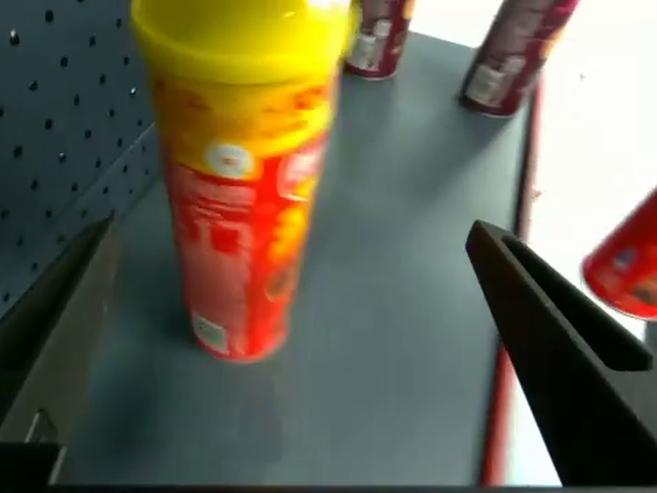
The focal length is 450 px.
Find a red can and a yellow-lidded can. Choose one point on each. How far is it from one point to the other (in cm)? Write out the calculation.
Red can: pixel (530, 21), depth ≈ 38.7 cm
Yellow-lidded can: pixel (244, 55), depth ≈ 13.0 cm
Difference across the image ≈ 27.7 cm
Depth difference = 38.7 - 13.0 = 25.7 cm
Total distance = √(difference across the image² + depth difference²) = √(27.7² + 25.7²) = 37.8 cm
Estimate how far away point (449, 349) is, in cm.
29.5
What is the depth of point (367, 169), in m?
0.41
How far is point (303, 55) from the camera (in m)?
0.13
